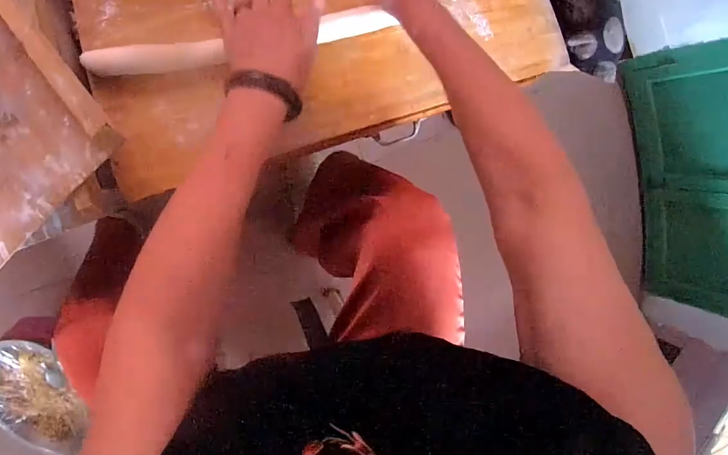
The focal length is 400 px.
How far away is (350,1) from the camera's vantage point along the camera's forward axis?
426 millimetres

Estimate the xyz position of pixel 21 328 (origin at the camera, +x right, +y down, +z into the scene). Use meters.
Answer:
(-0.612, 0.226, 0.524)

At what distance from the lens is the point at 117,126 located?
0.358 meters

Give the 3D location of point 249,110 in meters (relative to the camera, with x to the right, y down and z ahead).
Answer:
(-0.096, -0.099, 0.317)

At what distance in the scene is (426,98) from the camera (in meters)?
0.511

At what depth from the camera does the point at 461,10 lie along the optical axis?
0.485 m

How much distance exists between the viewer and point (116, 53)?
0.327 meters

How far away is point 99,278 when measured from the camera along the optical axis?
38.6 centimetres

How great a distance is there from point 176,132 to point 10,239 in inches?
8.36

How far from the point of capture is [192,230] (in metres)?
0.263

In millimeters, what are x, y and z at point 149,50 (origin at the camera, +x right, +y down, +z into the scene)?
(-217, -184, 338)

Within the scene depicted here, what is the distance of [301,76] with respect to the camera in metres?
0.342

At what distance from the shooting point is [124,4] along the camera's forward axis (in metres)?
0.340
